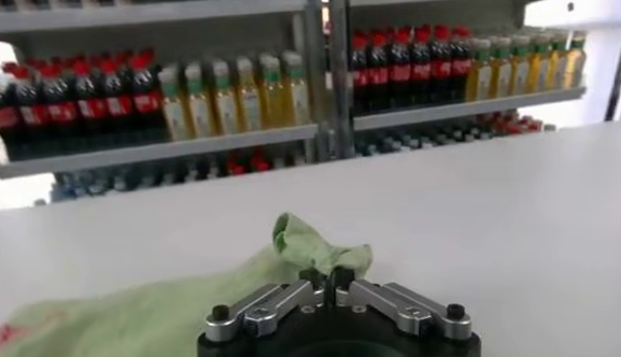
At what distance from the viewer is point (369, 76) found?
110.4 centimetres

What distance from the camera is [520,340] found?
0.801 feet

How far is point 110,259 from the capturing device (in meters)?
0.360

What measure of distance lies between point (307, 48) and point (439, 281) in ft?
2.860

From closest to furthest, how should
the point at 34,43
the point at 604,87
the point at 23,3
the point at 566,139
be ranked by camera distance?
the point at 566,139, the point at 23,3, the point at 34,43, the point at 604,87

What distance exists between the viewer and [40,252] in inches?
15.00

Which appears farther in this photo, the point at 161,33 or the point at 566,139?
the point at 161,33

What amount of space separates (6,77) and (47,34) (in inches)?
11.42

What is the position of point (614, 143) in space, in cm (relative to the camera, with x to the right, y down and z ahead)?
(49.1, -5.6, 58.0)

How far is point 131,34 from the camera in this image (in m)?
1.182

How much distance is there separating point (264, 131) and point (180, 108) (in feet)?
0.802

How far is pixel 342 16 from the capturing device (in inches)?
35.47

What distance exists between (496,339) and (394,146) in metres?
1.043

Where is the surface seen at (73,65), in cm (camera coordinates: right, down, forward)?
(-67.4, -32.2, 99.9)

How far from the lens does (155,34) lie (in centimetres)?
120.0

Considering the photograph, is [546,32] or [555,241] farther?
[546,32]

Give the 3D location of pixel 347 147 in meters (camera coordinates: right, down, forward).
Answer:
(0.104, -0.087, 1.029)

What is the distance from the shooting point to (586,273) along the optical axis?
0.991 feet

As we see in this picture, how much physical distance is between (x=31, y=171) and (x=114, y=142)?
0.743 feet

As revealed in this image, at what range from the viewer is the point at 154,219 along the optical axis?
433 mm

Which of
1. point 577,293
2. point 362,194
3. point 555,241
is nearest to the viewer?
point 577,293

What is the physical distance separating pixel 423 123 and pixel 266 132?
28.54 inches

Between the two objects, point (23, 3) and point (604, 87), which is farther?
point (604, 87)
